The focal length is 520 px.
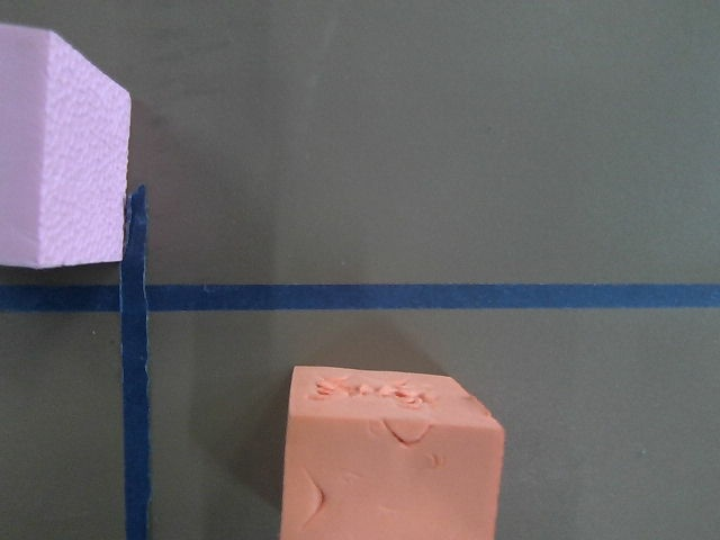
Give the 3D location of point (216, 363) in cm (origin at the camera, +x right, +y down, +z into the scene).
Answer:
(-5.4, 3.5, 19.7)

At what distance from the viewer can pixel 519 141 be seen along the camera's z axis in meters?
0.204

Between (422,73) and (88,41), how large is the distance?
0.122 metres

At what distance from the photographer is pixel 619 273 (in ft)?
0.696

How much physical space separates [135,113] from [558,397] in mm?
197

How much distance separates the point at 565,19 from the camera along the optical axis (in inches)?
7.95

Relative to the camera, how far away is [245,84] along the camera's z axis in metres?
0.193

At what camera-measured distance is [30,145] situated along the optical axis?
130 millimetres

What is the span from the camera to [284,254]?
0.198 metres

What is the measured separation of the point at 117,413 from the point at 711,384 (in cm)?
24.0

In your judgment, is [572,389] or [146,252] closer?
[146,252]

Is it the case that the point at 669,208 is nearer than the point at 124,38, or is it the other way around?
the point at 124,38

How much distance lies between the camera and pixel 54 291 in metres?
0.190

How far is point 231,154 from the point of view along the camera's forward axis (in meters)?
0.194

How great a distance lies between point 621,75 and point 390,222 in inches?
4.28

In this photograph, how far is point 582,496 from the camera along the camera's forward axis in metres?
0.215

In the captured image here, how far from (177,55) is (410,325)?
0.132 meters

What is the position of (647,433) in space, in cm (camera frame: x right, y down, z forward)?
(12.0, 6.7, 21.7)

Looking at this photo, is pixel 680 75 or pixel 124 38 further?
pixel 680 75

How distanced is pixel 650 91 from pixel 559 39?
0.043 metres

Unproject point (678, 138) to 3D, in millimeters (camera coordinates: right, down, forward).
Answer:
(129, -54, 210)
